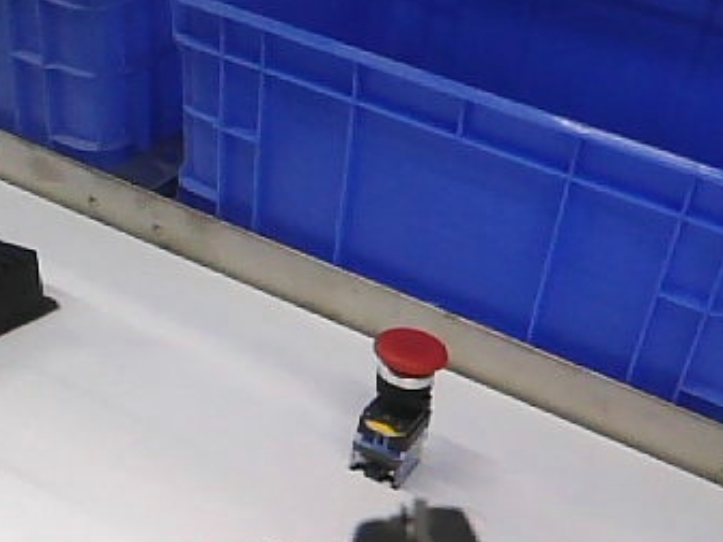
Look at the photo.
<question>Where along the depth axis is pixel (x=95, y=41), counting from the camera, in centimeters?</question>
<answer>71.1</answer>
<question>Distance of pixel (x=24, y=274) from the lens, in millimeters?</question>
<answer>626</answer>
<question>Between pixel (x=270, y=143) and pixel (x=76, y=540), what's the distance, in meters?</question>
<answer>0.291</answer>
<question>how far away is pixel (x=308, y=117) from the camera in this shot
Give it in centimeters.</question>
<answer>65.0</answer>
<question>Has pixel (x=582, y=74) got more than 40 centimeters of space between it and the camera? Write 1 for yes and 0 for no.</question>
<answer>1</answer>
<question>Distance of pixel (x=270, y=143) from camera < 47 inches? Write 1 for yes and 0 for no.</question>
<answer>1</answer>
